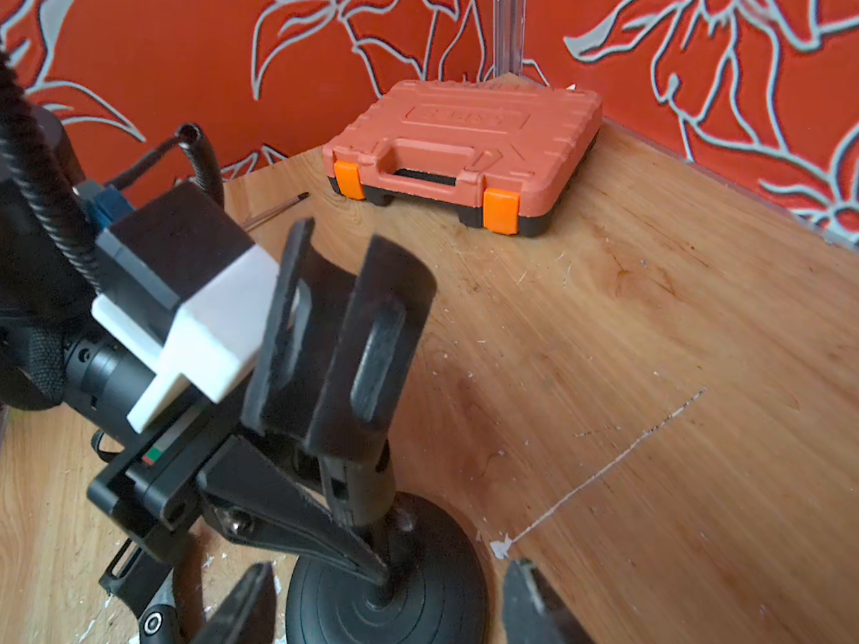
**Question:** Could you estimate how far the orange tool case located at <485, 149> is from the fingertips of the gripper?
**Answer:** 42.6 centimeters

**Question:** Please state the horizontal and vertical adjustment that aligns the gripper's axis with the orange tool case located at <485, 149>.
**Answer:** right 9.1 centimeters / up 4.9 centimeters

